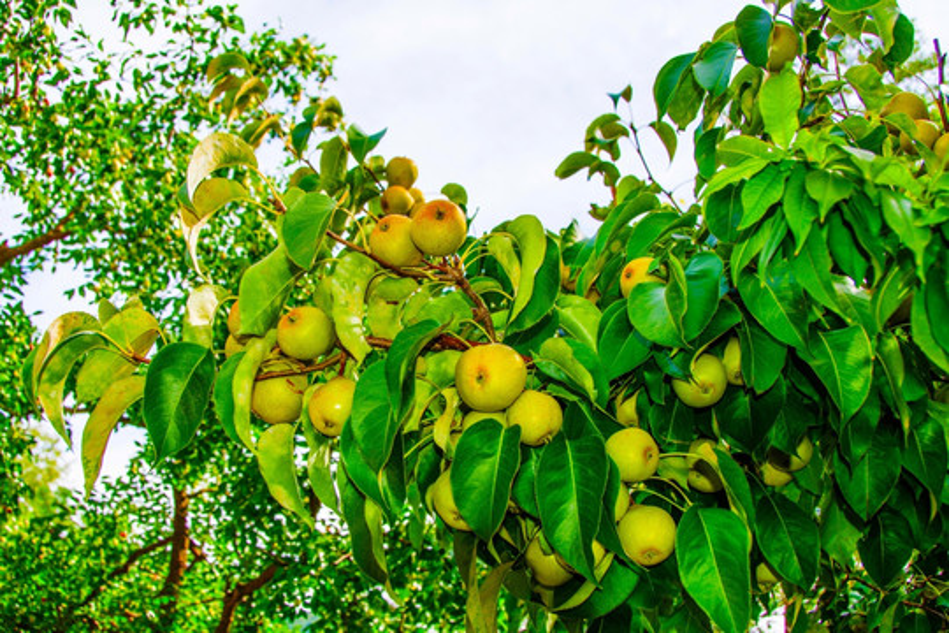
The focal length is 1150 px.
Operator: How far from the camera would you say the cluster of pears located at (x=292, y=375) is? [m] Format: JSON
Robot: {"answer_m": 0.932}
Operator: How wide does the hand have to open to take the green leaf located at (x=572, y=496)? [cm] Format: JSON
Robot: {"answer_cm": 4.5}
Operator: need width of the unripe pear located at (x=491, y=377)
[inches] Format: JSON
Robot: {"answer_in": 2.1}
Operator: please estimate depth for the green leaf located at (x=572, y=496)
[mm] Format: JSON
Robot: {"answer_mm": 792}
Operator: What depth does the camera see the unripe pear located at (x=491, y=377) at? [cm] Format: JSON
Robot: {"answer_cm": 84.1}
